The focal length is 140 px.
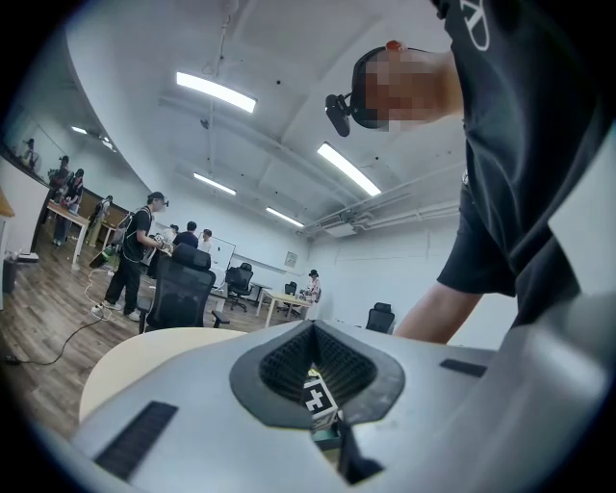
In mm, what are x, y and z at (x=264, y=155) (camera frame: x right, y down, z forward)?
(-1100, -2219, 3091)

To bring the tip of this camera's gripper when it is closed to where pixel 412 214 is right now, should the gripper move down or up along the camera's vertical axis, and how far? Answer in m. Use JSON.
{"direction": "up", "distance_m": 0.672}

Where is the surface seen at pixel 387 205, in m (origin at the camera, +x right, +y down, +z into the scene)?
(2.033, -1.090, 3.467)

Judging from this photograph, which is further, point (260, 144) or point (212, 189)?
point (212, 189)

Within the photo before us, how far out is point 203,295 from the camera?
3.559 feet

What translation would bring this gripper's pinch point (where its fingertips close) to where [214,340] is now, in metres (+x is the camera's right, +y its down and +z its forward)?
(-0.488, 0.417, 0.469)

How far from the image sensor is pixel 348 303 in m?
3.646

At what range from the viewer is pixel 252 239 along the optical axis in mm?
5133

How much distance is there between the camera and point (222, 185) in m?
3.411

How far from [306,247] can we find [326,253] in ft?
4.400

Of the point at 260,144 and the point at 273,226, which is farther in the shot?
the point at 273,226

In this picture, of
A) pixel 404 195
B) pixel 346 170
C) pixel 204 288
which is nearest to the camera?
pixel 204 288

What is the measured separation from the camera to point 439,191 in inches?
96.20

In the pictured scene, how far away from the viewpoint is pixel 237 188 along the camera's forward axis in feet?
13.522

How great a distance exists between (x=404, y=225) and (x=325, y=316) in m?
3.316

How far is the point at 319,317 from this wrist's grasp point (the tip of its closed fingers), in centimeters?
475.3

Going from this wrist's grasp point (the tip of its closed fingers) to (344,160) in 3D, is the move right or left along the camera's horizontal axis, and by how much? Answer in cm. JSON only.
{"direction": "right", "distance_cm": 48.8}

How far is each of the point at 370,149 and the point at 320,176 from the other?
4.220 feet

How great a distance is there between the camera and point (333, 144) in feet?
8.290

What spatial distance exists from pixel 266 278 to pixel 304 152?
14.432 feet

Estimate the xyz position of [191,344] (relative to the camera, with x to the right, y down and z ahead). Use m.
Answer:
(-0.517, 0.425, 0.457)

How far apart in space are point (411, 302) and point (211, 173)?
6.036 metres

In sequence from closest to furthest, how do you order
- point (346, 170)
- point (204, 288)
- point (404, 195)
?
point (204, 288)
point (346, 170)
point (404, 195)

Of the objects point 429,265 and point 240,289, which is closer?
point 429,265

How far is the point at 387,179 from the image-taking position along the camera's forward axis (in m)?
2.919

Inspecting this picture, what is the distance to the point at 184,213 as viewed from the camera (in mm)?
3888

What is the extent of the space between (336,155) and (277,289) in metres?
5.023
